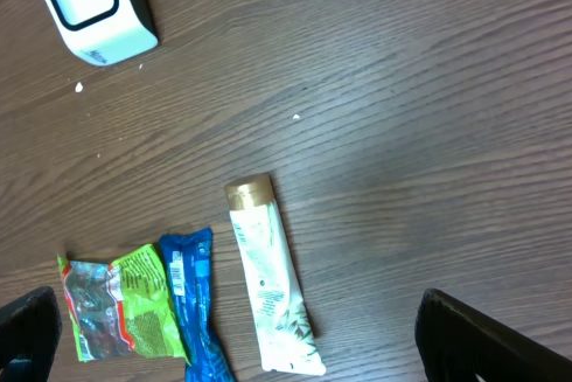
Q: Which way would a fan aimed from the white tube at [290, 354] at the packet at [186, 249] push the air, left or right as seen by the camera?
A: left
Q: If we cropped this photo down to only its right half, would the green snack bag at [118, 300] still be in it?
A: no
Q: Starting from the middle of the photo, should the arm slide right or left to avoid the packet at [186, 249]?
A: right
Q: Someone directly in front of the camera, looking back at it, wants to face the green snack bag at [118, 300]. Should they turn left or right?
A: right
